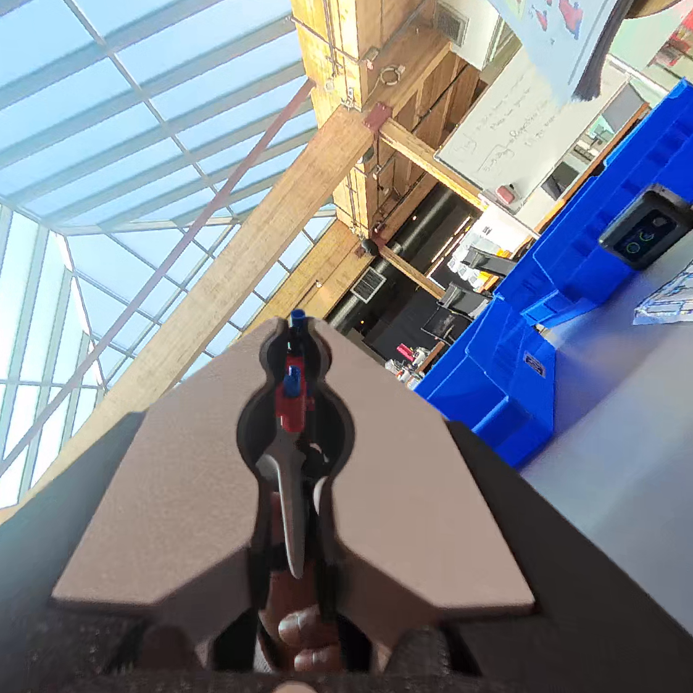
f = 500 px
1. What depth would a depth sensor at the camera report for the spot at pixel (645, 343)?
42.5 cm
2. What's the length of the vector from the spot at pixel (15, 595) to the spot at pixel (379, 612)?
4.9 cm
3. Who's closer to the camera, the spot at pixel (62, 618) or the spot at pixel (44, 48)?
The spot at pixel (62, 618)
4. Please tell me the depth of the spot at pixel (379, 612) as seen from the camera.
6.9 cm
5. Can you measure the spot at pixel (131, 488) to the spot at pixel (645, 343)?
44.1 cm
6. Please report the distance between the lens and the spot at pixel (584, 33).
33.0 cm
